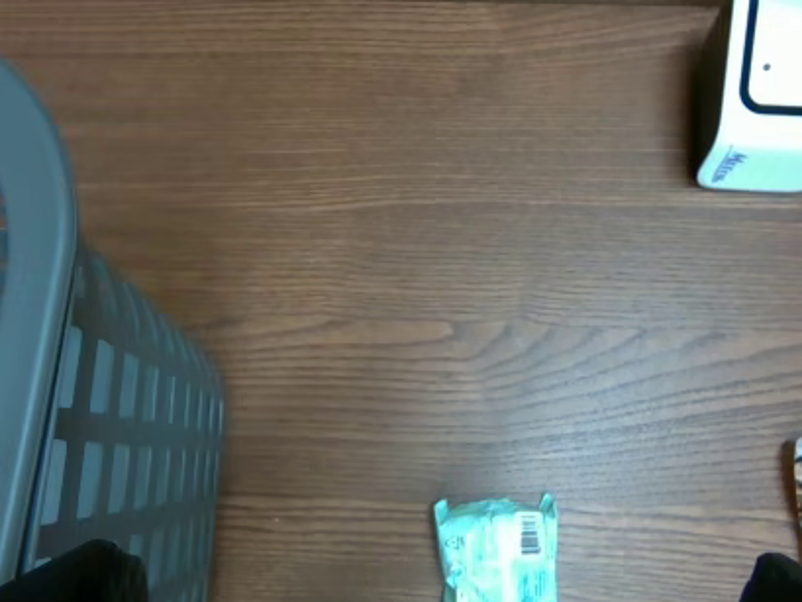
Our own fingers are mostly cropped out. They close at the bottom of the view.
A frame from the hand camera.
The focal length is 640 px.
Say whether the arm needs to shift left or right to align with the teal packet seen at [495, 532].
From what I can see, right.
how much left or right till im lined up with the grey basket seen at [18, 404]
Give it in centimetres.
Should be 10.0 centimetres to the left.
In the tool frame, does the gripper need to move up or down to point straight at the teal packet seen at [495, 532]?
For pointing at the teal packet seen at [495, 532], the required vertical shift in gripper coordinates is down.
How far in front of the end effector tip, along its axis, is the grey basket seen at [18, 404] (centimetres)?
6.0 centimetres or so.
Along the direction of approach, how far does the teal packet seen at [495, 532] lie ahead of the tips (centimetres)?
The teal packet seen at [495, 532] is 23.5 centimetres ahead.
